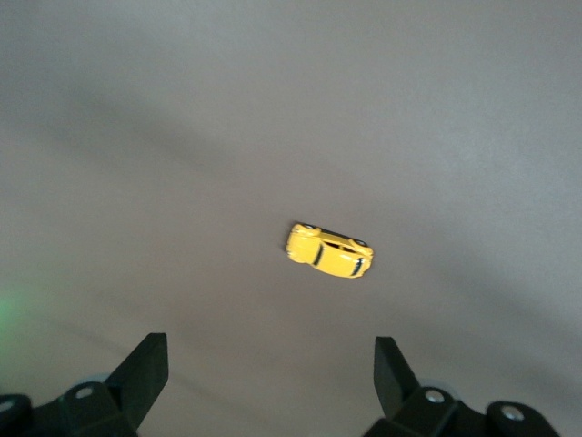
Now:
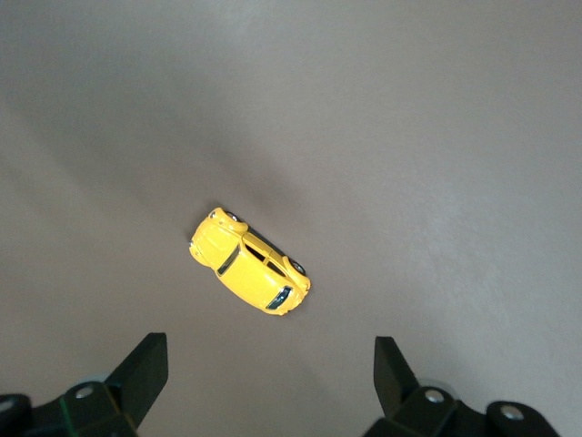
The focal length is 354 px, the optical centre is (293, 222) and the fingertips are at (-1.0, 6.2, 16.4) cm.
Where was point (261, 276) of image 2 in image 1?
[341, 257]
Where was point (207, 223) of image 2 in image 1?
[294, 236]
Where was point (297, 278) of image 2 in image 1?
[363, 250]
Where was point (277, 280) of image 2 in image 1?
[352, 256]
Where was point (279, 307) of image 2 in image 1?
[358, 272]
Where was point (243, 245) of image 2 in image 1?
[323, 242]
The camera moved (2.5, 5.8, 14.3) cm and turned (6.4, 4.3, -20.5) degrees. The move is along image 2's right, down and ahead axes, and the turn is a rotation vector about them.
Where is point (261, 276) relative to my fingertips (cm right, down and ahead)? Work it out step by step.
Match in image 1: (341, 257)
Lens distortion: small
Without the rotation = (341, 257) rotated by (-6.4, -4.3, 20.5) degrees = (293, 307)
Parallax in x = 293 - 261 = 32 px
Pixels from centre = 293 - 293 = 0 px
Depth = (focal length × move right - pixels from centre × move ahead) / parallax = (354 × 2.5 - 0 × 14.3) / 32 = (885 - 0) / 32 = 885 / 32 = 27.7 cm
Right of the camera = (x - centre x) × depth / focal length = (261 - 293) × 27.7 / 354 = -2.5 cm
Down from the camera = (y - centre y) × depth / focal length = (276 - 222) × 27.7 / 354 = 4.2 cm
Offset = (right, down, depth) - fingertips = (-2.5, 4.2, 27.7) - (-1.0, 6.2, 16.4) = (-1.5, -2.0, 11.3) cm
Is that point where the fingertips would close? no
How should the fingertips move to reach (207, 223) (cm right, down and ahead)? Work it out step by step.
Match in image 1: (294, 236)
Lens distortion: small
Without the rotation = (294, 236) rotated by (-6.4, -4.3, 20.5) degrees = (256, 270)
Parallax in x = 256 - 207 = 49 px
Pixels from centre = 256 - 293 = -37 px
Depth = (focal length × move right - pixels from centre × move ahead) / parallax = (354 × 2.5 - (-37) × 14.3) / 49 = (885 - (-529.1)) / 49 = 1414.1 / 49 = 28.9 cm
Right of the camera = (x - centre x) × depth / focal length = (207 - 293) × 28.9 / 354 = -7.0 cm
Down from the camera = (y - centre y) × depth / focal length = (223 - 222) × 28.9 / 354 = 0.1 cm
Offset = (right, down, depth) - fingertips = (-7.0, 0.1, 28.9) - (-1.0, 6.2, 16.4) = (-6.0, -6.1, 12.5) cm
Is that point where the fingertips would close? no
